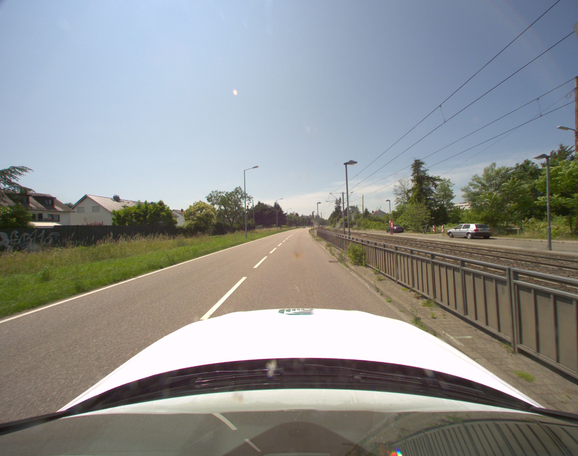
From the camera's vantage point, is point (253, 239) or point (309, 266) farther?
point (253, 239)

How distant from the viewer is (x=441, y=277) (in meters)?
3.63

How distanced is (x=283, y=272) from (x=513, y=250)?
11.6 metres

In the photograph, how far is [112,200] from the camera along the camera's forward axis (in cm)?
5724

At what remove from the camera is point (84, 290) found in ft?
18.1

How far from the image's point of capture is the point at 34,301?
4.48 meters

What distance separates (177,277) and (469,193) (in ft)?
90.8

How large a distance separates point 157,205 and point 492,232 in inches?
1727

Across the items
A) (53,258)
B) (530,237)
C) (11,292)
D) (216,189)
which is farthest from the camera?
(216,189)

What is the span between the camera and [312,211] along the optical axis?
47.0m

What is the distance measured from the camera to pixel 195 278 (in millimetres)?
6420

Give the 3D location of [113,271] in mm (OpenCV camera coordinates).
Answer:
(-6180, 1517, 7450)

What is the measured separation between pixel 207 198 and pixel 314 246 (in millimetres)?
34588

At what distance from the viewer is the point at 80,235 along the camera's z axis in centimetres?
1779

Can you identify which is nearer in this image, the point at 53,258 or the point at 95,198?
the point at 53,258

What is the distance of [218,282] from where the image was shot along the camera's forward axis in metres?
5.93

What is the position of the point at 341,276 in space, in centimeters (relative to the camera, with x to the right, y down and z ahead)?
(140, 144, 630)

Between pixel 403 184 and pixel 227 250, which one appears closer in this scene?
pixel 227 250

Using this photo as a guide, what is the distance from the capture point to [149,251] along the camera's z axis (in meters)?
13.3

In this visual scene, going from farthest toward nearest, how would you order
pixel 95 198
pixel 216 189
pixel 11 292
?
pixel 95 198 > pixel 216 189 > pixel 11 292

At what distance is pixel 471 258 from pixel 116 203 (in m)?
72.5

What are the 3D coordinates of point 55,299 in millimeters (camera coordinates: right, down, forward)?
(-5283, 1599, 4803)

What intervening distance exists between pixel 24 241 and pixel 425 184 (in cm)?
6386
